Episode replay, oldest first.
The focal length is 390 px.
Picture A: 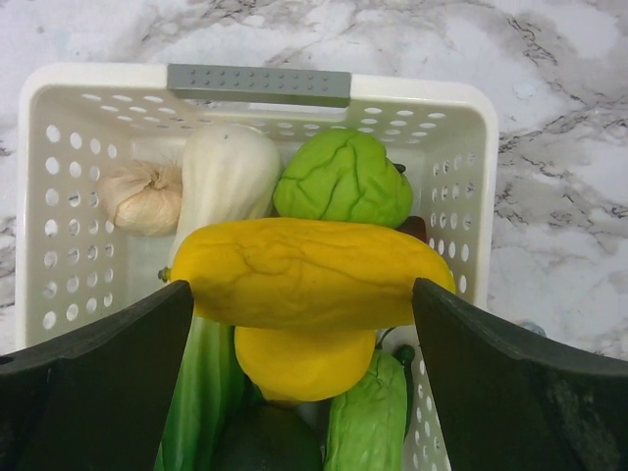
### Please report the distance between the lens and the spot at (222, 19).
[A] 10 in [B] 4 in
[A]

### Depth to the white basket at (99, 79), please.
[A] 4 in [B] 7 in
[B]

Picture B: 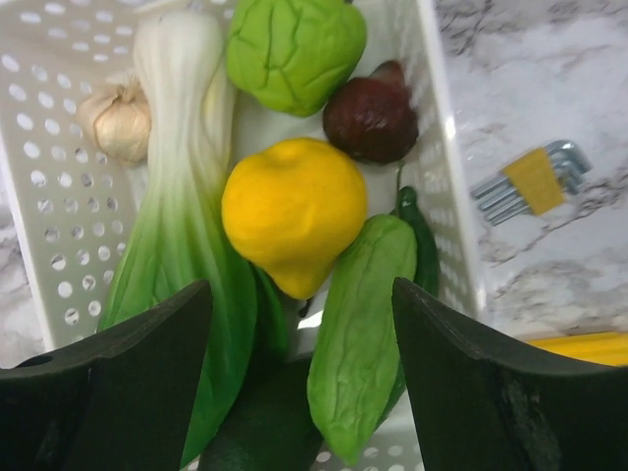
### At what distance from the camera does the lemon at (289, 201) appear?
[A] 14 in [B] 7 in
[B]

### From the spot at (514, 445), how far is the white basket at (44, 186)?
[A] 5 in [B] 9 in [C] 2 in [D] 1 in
[B]

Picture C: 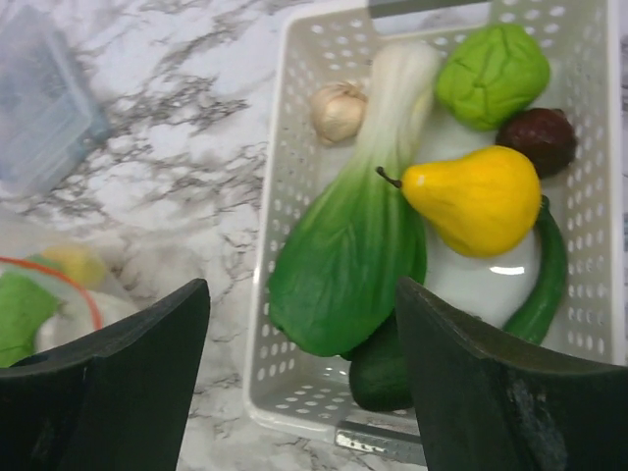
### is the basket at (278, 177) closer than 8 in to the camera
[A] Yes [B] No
[B]

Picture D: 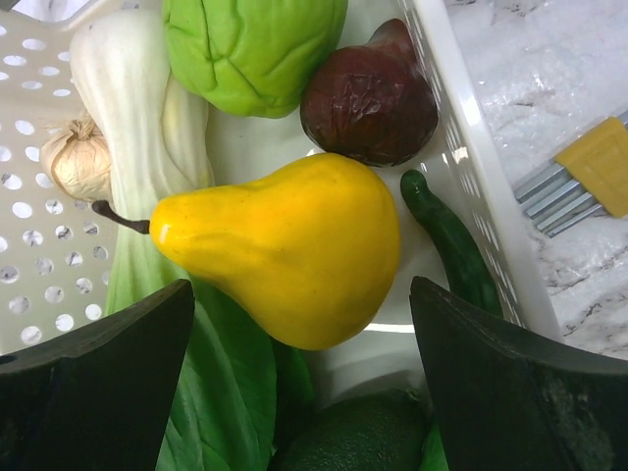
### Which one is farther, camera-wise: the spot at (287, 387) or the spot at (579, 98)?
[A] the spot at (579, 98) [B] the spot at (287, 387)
[B]

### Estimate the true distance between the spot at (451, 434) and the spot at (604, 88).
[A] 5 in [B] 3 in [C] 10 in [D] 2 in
[A]

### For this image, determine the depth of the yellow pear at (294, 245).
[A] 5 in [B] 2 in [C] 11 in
[A]

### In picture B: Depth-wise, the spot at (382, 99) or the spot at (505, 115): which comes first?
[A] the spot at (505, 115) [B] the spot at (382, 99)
[B]

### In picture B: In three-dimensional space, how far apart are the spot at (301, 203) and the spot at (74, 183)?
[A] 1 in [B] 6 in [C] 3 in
[B]

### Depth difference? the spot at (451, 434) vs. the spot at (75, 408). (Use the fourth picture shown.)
1 in

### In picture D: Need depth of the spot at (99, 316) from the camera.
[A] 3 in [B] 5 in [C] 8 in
[C]

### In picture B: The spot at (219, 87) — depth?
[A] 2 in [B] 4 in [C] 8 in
[C]

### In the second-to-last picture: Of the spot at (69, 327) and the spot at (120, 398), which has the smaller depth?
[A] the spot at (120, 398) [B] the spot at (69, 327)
[A]

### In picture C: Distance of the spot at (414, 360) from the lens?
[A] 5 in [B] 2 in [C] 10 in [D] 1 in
[A]

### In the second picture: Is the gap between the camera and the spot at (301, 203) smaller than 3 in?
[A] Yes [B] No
[B]

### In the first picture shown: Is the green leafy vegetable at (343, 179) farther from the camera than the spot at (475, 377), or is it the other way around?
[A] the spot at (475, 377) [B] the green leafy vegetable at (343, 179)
[B]

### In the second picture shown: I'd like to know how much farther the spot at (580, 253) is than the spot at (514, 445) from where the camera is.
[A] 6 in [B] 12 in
[A]

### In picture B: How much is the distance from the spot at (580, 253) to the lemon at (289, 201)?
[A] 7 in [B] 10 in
[A]

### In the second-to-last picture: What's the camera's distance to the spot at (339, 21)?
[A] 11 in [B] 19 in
[A]

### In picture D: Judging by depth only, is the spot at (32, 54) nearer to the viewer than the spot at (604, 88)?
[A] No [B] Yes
[A]

